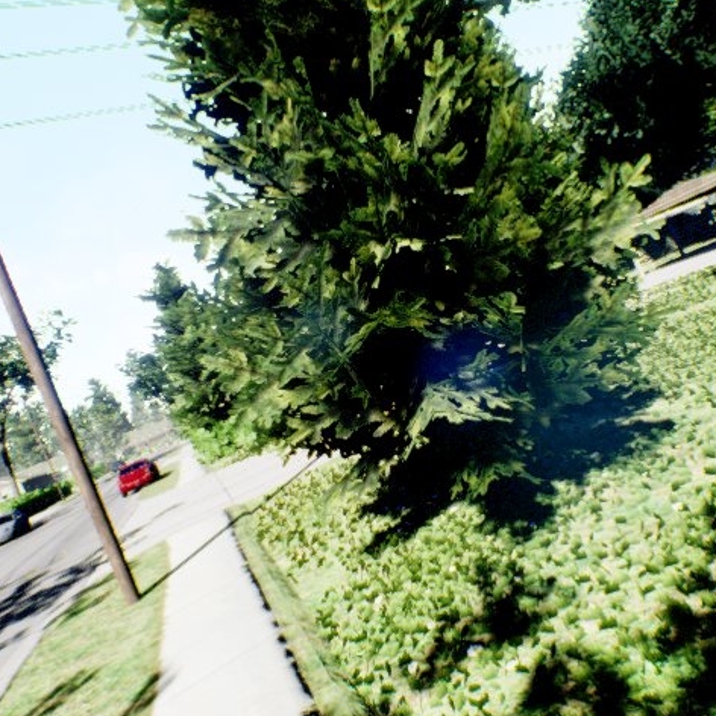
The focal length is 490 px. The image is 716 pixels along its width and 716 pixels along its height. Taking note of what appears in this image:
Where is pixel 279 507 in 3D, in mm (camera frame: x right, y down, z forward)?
(-1553, 3015, 9982)

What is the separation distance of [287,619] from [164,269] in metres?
28.7

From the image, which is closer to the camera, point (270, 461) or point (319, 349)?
point (319, 349)

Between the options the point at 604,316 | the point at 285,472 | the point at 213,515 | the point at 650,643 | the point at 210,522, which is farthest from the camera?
the point at 285,472

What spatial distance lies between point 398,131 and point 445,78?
77 cm

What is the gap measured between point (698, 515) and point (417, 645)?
251cm

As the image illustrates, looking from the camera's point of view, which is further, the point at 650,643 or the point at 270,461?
the point at 270,461

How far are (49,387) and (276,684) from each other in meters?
5.85

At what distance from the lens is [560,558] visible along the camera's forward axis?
13.2ft

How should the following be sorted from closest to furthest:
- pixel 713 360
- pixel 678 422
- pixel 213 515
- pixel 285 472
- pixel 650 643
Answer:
pixel 650 643
pixel 678 422
pixel 713 360
pixel 213 515
pixel 285 472

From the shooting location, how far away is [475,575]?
4.37 metres

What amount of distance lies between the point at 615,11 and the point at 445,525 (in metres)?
46.0

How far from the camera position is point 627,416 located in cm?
683

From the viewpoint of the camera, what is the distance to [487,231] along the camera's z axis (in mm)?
4176

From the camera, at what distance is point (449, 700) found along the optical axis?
3.05 m

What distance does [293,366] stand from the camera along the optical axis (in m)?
4.17

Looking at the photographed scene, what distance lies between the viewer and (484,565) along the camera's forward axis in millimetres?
4499

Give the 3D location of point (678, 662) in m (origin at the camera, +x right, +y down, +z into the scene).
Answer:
(1.80, 1.70, 2.65)

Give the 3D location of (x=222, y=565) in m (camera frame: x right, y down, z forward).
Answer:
(-2.07, 3.18, 7.67)

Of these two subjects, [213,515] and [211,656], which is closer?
[211,656]

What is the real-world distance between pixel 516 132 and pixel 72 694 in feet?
22.8

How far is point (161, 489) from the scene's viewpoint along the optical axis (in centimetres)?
2305

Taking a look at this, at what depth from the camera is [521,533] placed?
4.71 meters
